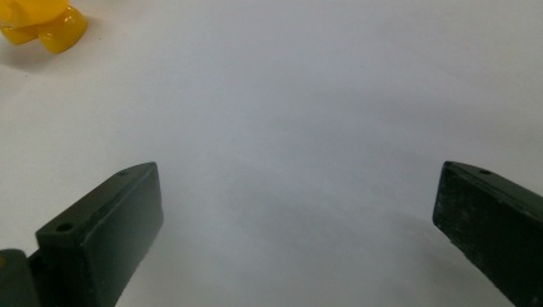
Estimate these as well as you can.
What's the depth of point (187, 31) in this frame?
0.222 m

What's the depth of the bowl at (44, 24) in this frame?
0.228 m

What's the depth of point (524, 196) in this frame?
0.067 m

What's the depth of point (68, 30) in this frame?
0.239 m

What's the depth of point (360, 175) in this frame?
0.131 m

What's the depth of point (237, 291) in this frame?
0.115 m

